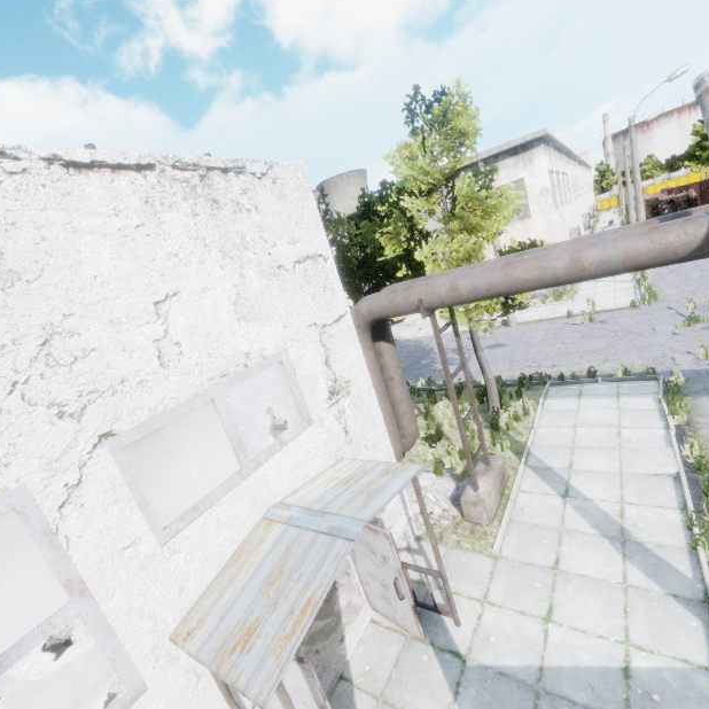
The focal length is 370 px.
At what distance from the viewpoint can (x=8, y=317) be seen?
318 centimetres

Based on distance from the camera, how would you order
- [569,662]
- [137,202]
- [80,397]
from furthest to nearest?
[569,662] > [137,202] > [80,397]

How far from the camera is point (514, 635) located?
5688mm

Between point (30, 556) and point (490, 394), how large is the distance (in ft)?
54.4

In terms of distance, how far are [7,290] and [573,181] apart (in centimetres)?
4987

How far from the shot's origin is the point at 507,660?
5389 mm

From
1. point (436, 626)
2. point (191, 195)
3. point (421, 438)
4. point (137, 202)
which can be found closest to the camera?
point (137, 202)

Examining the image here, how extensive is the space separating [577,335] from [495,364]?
13.6 feet

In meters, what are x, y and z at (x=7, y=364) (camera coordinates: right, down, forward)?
(-2.97, 0.08, 3.14)

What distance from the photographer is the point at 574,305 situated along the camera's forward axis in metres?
21.6

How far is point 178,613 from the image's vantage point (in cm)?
402

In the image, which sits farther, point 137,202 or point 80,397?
point 137,202

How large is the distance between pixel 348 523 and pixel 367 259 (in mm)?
11101

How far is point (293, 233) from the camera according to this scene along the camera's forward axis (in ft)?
20.0

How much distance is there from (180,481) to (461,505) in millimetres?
11009

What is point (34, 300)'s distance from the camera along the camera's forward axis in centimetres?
334

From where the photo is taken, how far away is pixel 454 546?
301 inches

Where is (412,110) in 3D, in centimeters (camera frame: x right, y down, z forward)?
(172, -725, 1102)

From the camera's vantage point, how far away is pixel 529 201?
951 inches

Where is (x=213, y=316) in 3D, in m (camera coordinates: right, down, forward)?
(-1.82, -0.50, 4.76)

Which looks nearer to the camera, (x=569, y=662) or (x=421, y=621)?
(x=569, y=662)

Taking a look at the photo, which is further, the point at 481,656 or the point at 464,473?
the point at 464,473

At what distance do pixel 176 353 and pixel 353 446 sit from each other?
3.66m
